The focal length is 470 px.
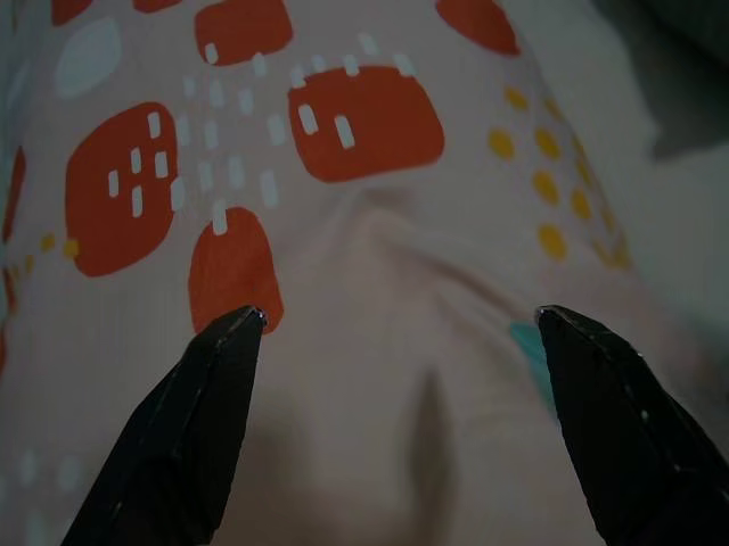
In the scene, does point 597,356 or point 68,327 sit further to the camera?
point 68,327

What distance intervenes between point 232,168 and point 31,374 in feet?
0.409

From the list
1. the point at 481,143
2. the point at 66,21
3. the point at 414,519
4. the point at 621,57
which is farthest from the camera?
the point at 621,57

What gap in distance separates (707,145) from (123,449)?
415 millimetres

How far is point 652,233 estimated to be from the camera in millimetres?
316

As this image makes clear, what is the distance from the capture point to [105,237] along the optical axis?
217 mm

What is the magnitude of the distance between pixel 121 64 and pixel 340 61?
0.418 ft

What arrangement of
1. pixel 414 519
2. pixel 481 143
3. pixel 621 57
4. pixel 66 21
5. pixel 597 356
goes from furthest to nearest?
pixel 621 57 > pixel 66 21 > pixel 481 143 > pixel 414 519 > pixel 597 356

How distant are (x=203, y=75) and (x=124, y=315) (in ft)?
0.429

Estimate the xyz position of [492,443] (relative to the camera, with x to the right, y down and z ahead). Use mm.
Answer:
(50, 67, 186)

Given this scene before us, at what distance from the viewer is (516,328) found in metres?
0.189

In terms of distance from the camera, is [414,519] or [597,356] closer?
[597,356]

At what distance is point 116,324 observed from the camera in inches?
7.74

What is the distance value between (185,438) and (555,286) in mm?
167

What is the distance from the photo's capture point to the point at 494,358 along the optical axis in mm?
187

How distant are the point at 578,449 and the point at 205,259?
0.160 meters

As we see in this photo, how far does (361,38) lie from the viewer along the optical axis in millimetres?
240

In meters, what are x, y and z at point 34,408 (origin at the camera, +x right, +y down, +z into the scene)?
(-0.139, 0.056, 0.195)

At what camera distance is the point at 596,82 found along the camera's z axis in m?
0.374

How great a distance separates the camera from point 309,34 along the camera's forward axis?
0.243 metres

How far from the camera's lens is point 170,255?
0.203 metres

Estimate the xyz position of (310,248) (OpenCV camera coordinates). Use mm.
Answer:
(-23, -11, 194)
